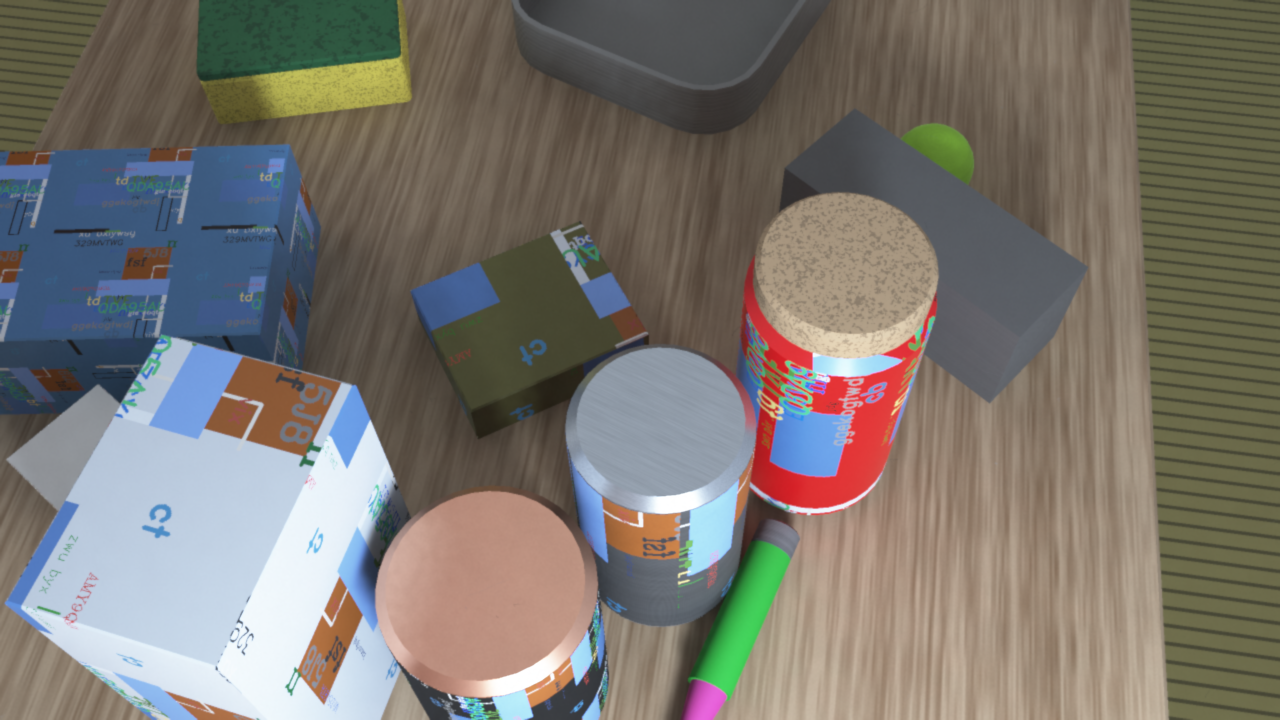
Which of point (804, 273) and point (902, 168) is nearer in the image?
point (804, 273)

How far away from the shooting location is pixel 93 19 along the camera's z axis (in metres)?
1.732

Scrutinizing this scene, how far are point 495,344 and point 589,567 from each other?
16.7 cm

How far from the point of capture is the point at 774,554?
52.3 centimetres

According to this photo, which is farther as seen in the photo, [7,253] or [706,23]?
[706,23]

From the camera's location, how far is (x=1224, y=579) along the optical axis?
1.300 meters

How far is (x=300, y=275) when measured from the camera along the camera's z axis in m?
0.593

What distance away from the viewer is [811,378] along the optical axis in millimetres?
449

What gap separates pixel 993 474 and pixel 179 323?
13.91 inches

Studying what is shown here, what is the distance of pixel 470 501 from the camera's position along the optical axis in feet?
1.431

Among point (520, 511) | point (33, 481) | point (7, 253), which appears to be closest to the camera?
point (520, 511)

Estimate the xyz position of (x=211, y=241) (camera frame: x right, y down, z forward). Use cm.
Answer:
(-18.5, -5.1, 55.1)

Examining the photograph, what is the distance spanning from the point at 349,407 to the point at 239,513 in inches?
1.81

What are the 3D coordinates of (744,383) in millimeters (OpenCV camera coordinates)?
(40, 9, 493)

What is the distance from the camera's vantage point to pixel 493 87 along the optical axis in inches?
26.77

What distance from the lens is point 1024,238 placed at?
0.554m

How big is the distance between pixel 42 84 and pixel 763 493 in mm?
1465
